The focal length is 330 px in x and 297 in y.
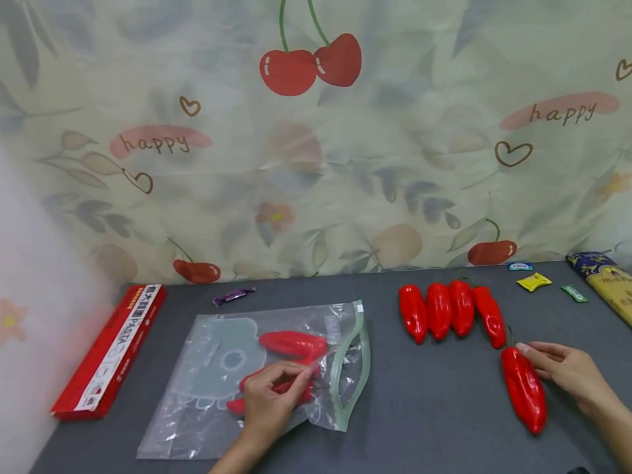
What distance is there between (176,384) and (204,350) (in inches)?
2.85

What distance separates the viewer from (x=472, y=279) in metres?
0.669

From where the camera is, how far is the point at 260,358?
1.831ft

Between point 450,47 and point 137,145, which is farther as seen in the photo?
point 137,145

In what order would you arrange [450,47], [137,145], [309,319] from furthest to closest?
[309,319] → [137,145] → [450,47]

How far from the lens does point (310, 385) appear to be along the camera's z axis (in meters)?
0.448

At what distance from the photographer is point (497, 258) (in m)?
0.711

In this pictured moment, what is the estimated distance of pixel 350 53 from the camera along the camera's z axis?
43.6cm

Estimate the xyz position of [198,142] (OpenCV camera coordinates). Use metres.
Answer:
(-0.180, -0.160, 0.502)

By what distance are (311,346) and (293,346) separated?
0.106 feet

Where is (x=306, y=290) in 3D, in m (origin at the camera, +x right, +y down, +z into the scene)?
(-0.020, 0.126, 0.691)

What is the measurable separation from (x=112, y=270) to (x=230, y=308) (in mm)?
270

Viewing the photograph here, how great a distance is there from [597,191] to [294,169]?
22.25 inches

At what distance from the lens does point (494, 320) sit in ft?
1.829

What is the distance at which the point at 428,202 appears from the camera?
61.4 cm

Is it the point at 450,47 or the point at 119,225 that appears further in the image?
the point at 119,225

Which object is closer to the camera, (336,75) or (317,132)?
(336,75)

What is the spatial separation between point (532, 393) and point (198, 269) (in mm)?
632

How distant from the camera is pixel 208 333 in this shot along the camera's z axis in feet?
1.987

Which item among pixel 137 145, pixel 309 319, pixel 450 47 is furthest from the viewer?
pixel 309 319

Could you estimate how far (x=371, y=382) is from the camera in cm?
51.0

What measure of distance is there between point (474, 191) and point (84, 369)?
745mm

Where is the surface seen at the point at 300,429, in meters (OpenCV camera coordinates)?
(-0.021, 0.293, 0.449)
